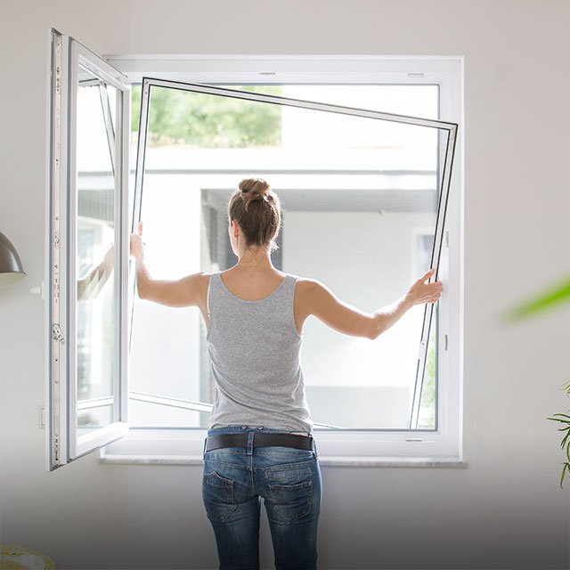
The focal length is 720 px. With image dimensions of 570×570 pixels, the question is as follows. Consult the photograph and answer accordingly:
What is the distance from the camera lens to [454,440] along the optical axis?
285 centimetres

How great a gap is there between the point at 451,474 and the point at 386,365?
0.49m

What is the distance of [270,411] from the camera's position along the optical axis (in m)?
2.32

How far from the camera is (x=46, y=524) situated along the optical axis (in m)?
2.82

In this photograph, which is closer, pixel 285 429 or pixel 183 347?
pixel 285 429

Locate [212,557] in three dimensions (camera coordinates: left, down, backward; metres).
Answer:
(0.28, 1.07, -2.82)

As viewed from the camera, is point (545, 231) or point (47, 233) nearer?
point (47, 233)

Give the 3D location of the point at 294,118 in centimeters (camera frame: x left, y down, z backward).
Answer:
(-4, -67, -289)

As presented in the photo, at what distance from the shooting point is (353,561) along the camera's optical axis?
2.81 meters

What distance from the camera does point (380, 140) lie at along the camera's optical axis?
2.89 metres

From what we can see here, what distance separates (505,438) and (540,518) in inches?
13.7

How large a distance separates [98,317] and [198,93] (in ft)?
3.12

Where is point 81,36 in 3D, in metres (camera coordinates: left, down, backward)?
(0.78, -0.95, -2.76)

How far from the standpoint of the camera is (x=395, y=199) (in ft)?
9.50

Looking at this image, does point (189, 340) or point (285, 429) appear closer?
point (285, 429)

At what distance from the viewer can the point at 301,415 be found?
237cm

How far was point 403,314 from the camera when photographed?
2697 millimetres

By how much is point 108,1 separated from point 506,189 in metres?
1.68

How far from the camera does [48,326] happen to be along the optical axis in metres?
2.12

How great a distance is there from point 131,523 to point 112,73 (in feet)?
5.63

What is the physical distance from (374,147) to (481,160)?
43 centimetres
